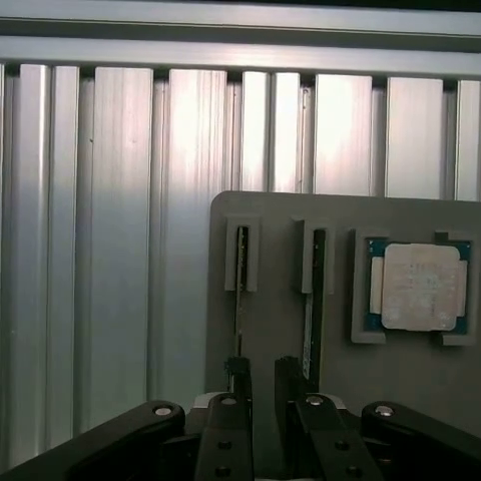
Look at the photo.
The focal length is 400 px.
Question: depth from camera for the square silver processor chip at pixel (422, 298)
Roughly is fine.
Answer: approximately 20 centimeters

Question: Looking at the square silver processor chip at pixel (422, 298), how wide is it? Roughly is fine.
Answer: approximately 5 centimeters

